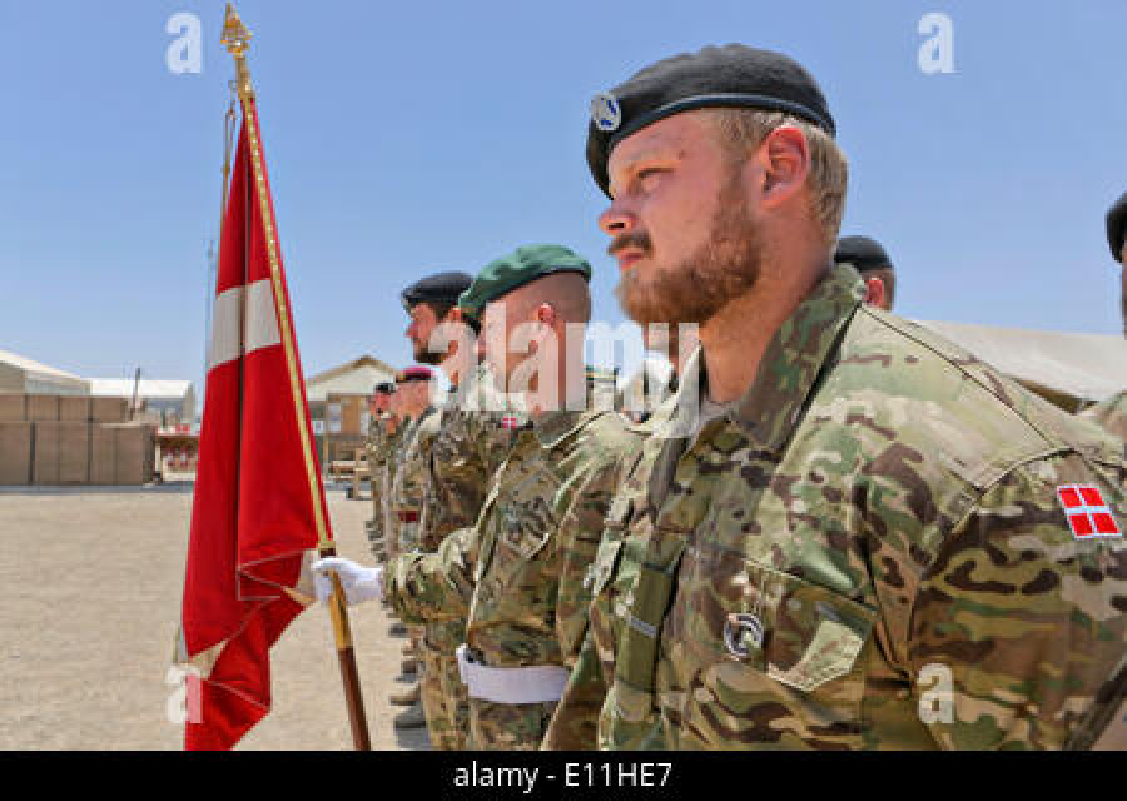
Input: Is the width of the soldier in camouflage uniform at x=524, y=516 above 0.9 m? Yes or no?
Output: no
Input: Which has more distance from the camera: the red and white flag at x=249, y=476 or the soldier in camouflage uniform at x=524, y=516?
Output: the red and white flag
Input: If you measured the red and white flag at x=249, y=476 with a tape, what would you get along its longest side? Answer in m.
Output: about 1.52 m
Input: How far should the jaws open to grab the white glove at x=349, y=579? Answer in m.
Output: about 0.10 m
Input: Quick one: depth of the white glove at x=349, y=579? Answer in m.
Output: about 2.63 m
Input: Measure how far the camouflage jacket at x=544, y=539 and the white glove at x=349, y=579 are from each other. Answer in m.
Output: about 0.66 m
